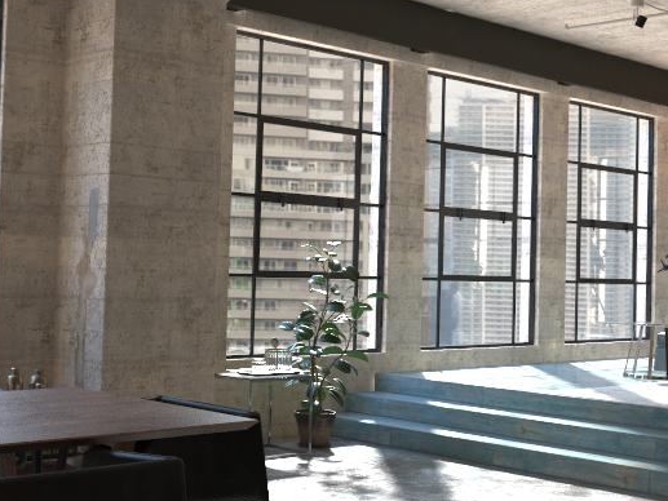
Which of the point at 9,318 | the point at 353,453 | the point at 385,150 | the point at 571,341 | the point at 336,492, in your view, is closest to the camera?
the point at 336,492

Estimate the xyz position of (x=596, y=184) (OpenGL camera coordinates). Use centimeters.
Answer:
(281, 72, -1237)

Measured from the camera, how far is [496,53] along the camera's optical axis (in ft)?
34.9

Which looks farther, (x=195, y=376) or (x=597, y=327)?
(x=597, y=327)

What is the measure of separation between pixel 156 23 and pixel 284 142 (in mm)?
1961

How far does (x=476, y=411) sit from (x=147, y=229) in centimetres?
290

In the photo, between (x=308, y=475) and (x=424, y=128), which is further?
(x=424, y=128)

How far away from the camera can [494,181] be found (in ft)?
36.4

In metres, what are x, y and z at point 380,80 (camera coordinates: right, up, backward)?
(0.40, 1.48, -9.94)

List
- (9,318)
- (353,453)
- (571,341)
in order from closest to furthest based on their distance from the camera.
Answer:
(9,318), (353,453), (571,341)

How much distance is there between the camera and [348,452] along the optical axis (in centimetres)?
840

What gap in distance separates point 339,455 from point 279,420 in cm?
92

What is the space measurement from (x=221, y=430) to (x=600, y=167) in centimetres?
888

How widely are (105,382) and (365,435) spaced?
247 cm

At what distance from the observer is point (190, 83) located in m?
7.67

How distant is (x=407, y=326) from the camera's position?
10.1 metres

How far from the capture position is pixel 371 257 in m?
9.89

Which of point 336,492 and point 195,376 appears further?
point 195,376

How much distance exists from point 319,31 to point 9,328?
3554 mm

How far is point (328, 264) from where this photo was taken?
28.3ft

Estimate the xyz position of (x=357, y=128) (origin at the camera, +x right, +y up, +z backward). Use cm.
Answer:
(20, 104, -975)

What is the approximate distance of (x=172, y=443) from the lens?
177 inches

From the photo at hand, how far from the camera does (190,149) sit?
7671 mm
